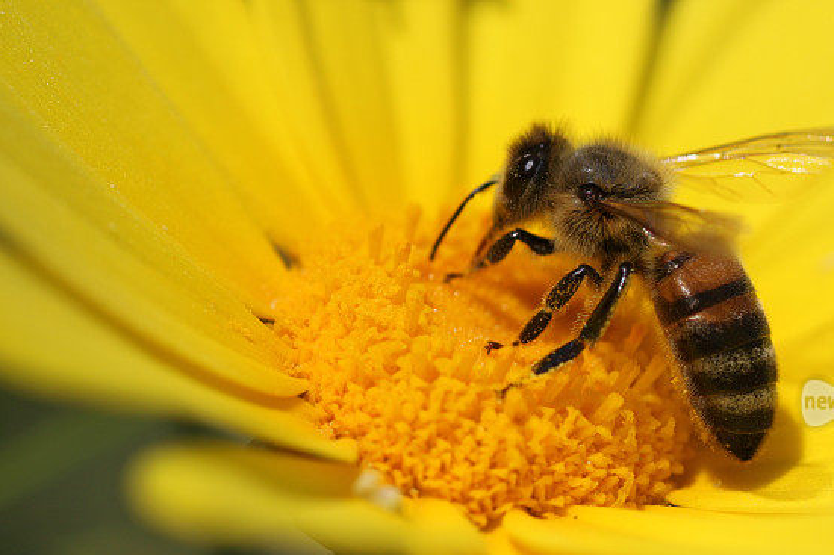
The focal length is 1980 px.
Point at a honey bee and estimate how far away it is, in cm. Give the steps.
Pixel: (657, 251)
Edges: (507, 156), (771, 342)
Size in pixels = sqrt((771 - 507)**2 + (342 - 156)**2) = 323 px
Actual size ~ 1.2 cm
Depth = focal length * actual size / size in pixels = 1980 * 1.2 / 323 = 7.4 cm
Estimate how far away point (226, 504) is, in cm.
5.1
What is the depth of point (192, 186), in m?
0.073
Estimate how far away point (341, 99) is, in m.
0.080
